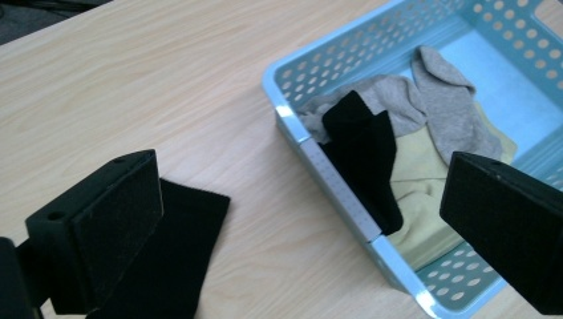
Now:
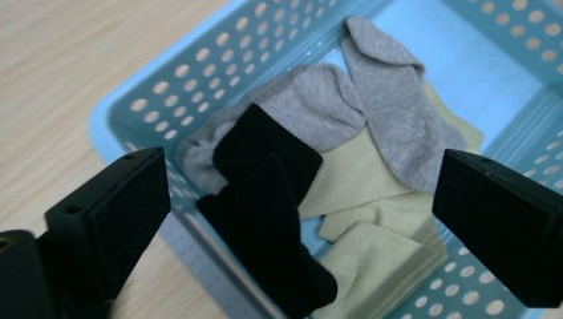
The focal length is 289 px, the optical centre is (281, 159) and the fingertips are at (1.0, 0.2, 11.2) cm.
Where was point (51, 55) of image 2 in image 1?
[198, 39]
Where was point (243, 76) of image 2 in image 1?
[341, 74]
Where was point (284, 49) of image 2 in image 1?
[371, 61]
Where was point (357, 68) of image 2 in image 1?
[423, 83]
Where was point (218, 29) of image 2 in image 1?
[346, 34]
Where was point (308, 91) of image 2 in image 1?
[385, 93]
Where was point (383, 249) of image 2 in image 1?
[432, 212]
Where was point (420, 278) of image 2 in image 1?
[453, 242]
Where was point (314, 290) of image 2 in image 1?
[391, 213]
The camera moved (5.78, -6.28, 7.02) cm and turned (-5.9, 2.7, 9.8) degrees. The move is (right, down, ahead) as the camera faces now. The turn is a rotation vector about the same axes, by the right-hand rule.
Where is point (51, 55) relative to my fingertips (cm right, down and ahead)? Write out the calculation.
Match in image 1: (198, 39)
Lens distortion: small
With the camera's turn undone = (198, 39) rotated by (5.9, -2.7, -9.8) degrees = (155, 19)
Shift in x = 155 - 51 = 104 px
Pixels from centre = 155 - 281 = -126 px
Depth = (focal length * move right - pixels from centre * move ahead) / shift = (289 * 5.78 - (-126) * 7.02) / 104 = (1670.42 - (-884.52)) / 104 = 2554.94 / 104 = 24.6 cm
Right of the camera ~ -19.8 cm
Down from the camera ~ -9.0 cm
From the fingertips = (right, down, depth) - fingertips = (-19.8, -9.0, 24.6) - (1.0, 0.2, 11.2) = (-20.8, -9.2, 13.4) cm
Would closing now pinch that exact spot? no
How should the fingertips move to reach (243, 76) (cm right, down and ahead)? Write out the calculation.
Match in image 1: (341, 74)
Lens distortion: small
With the camera's turn undone = (341, 74) rotated by (5.9, -2.7, -9.8) degrees = (311, 33)
Shift in x = 311 - 243 = 68 px
Pixels from centre = 311 - 281 = 30 px
Depth = (focal length * move right - pixels from centre * move ahead) / shift = (289 * 5.78 - 30 * 7.02) / 68 = (1670.42 - 210.6) / 68 = 1459.82 / 68 = 21.5 cm
Right of the camera = (x - centre x) * depth / focal length = (243 - 281) * 21.5 / 289 = -2.8 cm
Down from the camera = (y - centre y) * depth / focal length = (76 - 159) * 21.5 / 289 = -6.2 cm
From the fingertips = (right, down, depth) - fingertips = (-2.8, -6.2, 21.5) - (1.0, 0.2, 11.2) = (-3.8, -6.4, 10.3) cm
Would closing now pinch that exact spot? no
